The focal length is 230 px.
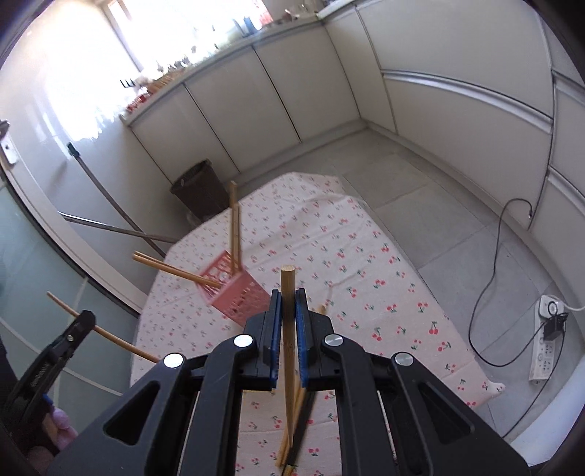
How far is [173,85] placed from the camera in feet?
2.774

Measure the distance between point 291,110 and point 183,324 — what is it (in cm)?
114.2

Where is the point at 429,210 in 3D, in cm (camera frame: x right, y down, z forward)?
(48.0, -10.8, 65.6)

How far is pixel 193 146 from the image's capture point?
3.635ft

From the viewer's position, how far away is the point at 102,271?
456 mm

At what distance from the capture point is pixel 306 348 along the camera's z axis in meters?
0.068

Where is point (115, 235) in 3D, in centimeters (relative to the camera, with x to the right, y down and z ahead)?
(-65.3, -2.4, 66.9)

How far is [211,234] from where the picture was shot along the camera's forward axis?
0.588 m

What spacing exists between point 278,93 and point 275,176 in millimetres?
475

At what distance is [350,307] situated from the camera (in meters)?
0.303

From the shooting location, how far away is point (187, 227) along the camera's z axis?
120.8cm

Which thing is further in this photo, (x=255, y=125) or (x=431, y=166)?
(x=255, y=125)

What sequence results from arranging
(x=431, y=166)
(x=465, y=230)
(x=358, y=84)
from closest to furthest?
(x=465, y=230) < (x=431, y=166) < (x=358, y=84)

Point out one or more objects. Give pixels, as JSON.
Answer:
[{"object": "power strip", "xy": [542, 361]}]

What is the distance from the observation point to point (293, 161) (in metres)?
1.300

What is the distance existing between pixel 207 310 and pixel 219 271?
11.9 centimetres

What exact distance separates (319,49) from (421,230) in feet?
3.420

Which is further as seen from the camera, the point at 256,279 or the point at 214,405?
the point at 256,279
